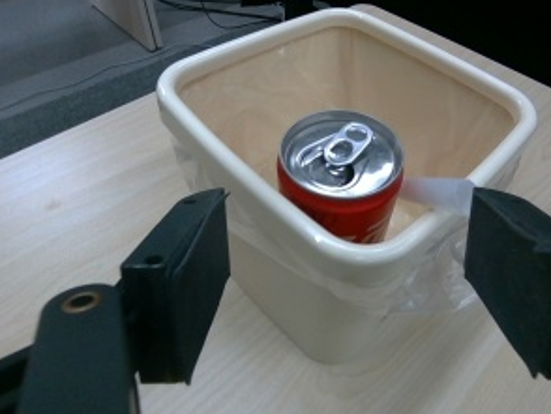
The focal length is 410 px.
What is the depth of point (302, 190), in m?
0.164
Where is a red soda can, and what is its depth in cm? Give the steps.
Position in the image: (340, 182)
Edges: (280, 152), (397, 191)
Span in the image = sqrt((397 - 280)^2 + (191 - 152)^2) = 123 px
Actual span: about 5.2 cm
Depth = focal length * actual span / span in the image = 410 * 5.2 / 123 = 17.3 cm
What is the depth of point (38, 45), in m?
1.575
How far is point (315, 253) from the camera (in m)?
0.154
